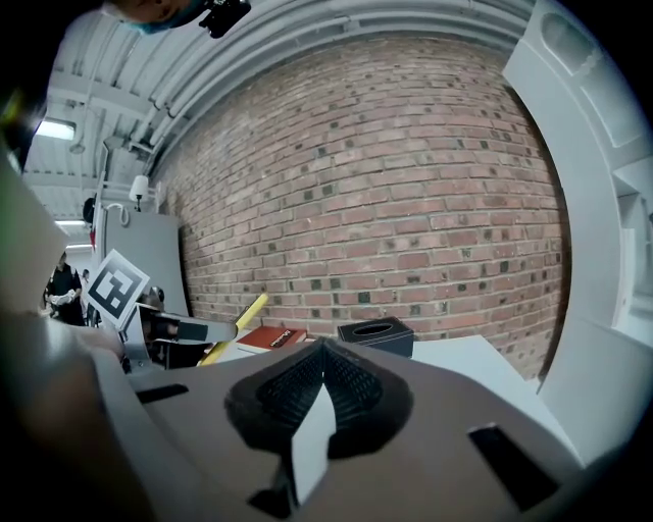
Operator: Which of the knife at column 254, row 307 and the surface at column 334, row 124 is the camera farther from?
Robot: surface at column 334, row 124
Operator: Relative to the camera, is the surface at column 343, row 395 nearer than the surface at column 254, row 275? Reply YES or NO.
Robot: YES
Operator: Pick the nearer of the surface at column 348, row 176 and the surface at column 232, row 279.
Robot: surface at column 348, row 176
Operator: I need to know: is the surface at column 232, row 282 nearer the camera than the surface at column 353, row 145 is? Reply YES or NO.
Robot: NO
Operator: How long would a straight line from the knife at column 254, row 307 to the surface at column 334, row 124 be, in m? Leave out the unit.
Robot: 0.709
